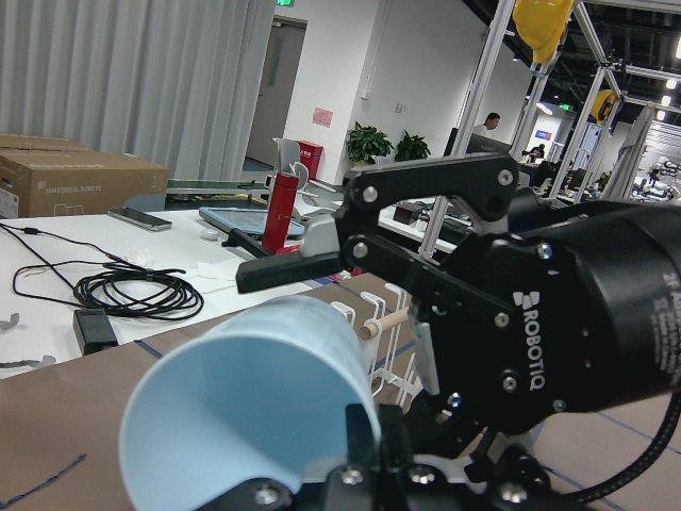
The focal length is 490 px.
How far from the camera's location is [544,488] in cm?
11.0

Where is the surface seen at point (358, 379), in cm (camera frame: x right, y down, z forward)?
(0.4, 3.6, 14.7)

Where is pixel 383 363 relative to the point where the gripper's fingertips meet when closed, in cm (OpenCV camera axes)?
(4.9, 10.2, 58.3)

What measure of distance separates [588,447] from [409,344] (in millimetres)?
309

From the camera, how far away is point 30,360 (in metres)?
0.68

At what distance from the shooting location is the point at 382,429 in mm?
143

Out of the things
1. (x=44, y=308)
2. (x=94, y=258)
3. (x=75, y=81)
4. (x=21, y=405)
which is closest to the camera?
(x=21, y=405)

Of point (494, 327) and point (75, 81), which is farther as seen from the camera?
point (75, 81)

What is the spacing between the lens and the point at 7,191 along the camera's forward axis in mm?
2557

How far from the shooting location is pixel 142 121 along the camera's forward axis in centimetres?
382.3

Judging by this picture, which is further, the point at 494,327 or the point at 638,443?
the point at 638,443

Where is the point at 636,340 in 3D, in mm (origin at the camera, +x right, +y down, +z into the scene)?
(98, 28, 165)

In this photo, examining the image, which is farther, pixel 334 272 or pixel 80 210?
pixel 80 210

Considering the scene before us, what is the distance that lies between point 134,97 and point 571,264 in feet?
13.45

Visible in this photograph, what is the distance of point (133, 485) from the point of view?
0.495 feet

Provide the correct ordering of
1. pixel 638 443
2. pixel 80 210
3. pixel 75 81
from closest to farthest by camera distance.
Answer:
1. pixel 638 443
2. pixel 80 210
3. pixel 75 81

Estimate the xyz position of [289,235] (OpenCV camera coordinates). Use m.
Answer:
(-0.159, -0.065, 1.474)

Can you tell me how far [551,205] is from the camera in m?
0.21

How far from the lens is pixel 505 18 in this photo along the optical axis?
1.21 m

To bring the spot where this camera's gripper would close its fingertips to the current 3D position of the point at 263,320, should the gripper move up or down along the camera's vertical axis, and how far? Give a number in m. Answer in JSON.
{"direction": "up", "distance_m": 0.036}

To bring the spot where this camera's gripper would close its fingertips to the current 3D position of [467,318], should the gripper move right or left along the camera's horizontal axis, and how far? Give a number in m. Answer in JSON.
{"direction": "right", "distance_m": 0.033}

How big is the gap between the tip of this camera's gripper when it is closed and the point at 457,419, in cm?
4.2

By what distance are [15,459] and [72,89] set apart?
3.54 m

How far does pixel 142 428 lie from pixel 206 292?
2.967 feet

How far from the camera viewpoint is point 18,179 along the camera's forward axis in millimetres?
2502

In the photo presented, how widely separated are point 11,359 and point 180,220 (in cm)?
79.6
